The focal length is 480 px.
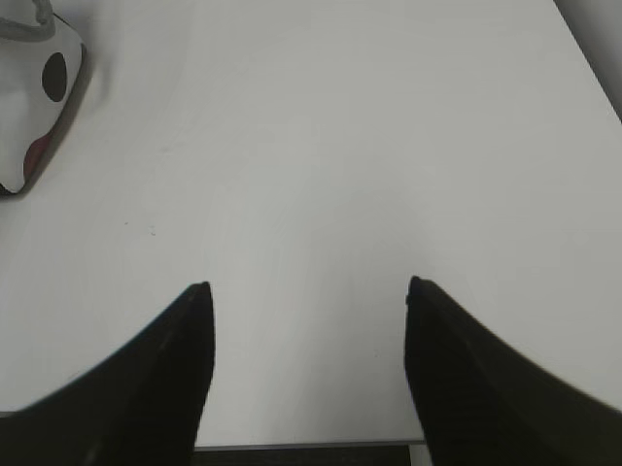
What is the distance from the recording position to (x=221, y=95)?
1.642 feet

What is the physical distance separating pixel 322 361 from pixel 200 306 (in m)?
0.24

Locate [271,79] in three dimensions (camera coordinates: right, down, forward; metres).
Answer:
(-0.044, -0.145, 0.510)

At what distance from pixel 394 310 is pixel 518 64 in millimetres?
301

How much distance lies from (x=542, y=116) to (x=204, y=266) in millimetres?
332

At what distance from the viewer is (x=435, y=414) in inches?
3.90

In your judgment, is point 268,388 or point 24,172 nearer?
point 268,388

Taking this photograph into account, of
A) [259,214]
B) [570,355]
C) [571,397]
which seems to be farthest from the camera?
[259,214]

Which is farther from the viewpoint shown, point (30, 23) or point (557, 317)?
point (30, 23)

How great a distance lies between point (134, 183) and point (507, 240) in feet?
1.06

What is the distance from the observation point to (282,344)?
13.41 inches

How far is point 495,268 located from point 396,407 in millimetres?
128

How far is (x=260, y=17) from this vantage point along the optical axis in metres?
0.58

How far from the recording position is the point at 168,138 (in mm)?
469

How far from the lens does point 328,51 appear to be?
52.9 centimetres

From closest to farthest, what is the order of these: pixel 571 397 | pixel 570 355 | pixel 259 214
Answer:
pixel 571 397
pixel 570 355
pixel 259 214

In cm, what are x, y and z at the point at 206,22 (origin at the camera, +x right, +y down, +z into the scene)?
(-12.8, -23.2, 57.9)

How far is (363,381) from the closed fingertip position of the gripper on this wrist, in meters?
0.22

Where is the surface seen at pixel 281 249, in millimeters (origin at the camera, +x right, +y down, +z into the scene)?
(-26, 28, 385)

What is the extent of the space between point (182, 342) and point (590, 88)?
490 mm

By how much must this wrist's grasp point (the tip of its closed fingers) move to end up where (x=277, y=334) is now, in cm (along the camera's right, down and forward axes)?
(-2.5, 6.1, 22.4)

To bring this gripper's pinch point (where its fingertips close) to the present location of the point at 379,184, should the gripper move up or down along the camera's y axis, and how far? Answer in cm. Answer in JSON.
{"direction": "up", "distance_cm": 5.2}

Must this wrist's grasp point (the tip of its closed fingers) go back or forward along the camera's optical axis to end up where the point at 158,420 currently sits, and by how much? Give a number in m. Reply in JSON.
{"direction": "back", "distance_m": 0.040}

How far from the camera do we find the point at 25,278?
0.39 meters

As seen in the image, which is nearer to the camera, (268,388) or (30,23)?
(268,388)

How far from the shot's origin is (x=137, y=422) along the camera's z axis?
0.232 ft

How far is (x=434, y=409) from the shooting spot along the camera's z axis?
100 mm
